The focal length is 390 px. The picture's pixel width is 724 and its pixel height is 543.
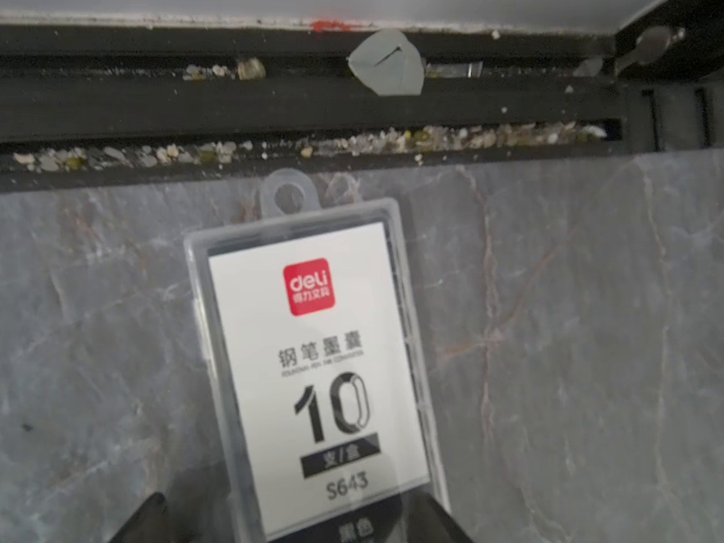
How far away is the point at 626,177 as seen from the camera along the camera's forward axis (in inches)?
6.02

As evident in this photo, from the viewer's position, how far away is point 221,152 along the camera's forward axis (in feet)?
0.394

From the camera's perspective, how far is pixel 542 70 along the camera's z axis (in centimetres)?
20.6

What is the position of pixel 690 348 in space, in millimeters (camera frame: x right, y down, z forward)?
(115, 27, 162)

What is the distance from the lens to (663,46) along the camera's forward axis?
20.4 centimetres

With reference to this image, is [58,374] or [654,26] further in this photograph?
[654,26]

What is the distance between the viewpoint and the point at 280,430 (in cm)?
9.2

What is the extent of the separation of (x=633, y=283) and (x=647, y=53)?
11.8 cm

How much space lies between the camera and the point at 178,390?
91 mm

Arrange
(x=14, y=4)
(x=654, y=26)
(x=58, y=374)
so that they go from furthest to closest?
1. (x=654, y=26)
2. (x=14, y=4)
3. (x=58, y=374)

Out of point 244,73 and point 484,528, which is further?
point 244,73

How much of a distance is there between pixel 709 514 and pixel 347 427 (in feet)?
0.495

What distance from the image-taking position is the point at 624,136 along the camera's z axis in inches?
7.10

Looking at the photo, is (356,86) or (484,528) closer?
(484,528)

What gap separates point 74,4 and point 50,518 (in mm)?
149

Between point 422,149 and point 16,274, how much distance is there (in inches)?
5.07

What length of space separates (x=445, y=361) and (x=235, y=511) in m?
0.071

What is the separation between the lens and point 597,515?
0.143 m

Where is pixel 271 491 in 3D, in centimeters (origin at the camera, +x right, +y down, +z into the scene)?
(-2.3, 5.1, 9.0)

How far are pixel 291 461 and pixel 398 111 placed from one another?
0.111 m

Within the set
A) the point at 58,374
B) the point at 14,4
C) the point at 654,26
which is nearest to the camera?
the point at 58,374

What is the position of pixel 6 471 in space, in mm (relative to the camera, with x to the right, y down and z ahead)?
(-83, 44, 74)

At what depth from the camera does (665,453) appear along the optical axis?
0.513 ft
